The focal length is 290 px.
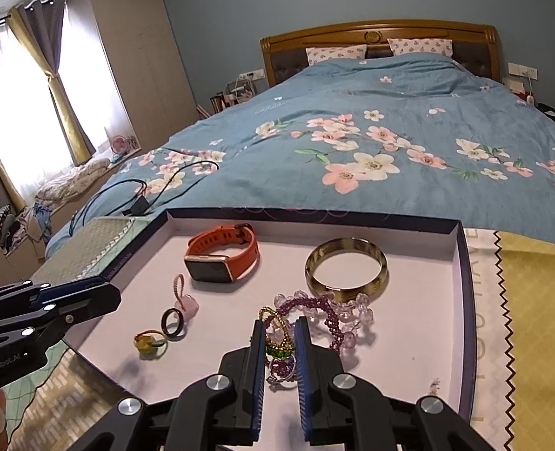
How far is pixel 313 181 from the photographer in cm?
46.0

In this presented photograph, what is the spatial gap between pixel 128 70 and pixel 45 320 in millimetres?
2620

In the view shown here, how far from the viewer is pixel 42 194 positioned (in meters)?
1.634

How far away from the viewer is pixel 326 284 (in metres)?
0.202

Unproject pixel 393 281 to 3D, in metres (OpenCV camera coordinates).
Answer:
(0.083, 0.038, 0.189)

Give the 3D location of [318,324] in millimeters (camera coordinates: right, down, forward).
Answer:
(27, 63, 173)

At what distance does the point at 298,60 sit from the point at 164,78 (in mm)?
1305

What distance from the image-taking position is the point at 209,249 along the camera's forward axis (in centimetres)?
27.0

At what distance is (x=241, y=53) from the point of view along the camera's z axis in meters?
2.203

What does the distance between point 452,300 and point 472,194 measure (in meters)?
0.300

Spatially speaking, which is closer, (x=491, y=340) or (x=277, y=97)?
(x=491, y=340)

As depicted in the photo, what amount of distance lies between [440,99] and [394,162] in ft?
2.474

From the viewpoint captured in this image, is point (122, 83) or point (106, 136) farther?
point (106, 136)

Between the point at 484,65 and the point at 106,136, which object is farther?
the point at 106,136

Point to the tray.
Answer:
(430, 290)

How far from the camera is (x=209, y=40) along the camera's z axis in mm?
2230

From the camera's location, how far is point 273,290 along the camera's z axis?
0.209m

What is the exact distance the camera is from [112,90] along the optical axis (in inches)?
77.02

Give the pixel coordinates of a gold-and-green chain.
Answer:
[277, 332]
